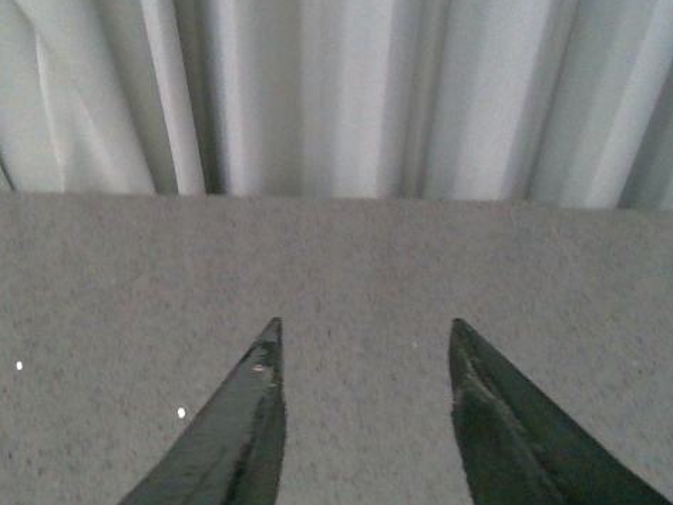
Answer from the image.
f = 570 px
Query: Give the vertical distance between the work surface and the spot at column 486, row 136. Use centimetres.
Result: 7.0
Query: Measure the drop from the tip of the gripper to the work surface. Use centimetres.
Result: 25.3
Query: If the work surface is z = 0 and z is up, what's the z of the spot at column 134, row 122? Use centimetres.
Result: 7.4
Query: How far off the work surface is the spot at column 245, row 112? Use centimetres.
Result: 9.6
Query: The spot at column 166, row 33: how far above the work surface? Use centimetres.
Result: 17.9
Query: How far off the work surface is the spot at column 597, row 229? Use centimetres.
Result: 0.0
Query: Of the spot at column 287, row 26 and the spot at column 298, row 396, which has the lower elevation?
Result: spot at column 298, row 396
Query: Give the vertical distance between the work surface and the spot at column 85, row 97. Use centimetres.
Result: 11.7
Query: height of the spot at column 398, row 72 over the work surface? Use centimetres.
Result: 13.7
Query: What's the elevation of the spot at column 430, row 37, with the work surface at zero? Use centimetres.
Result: 16.2
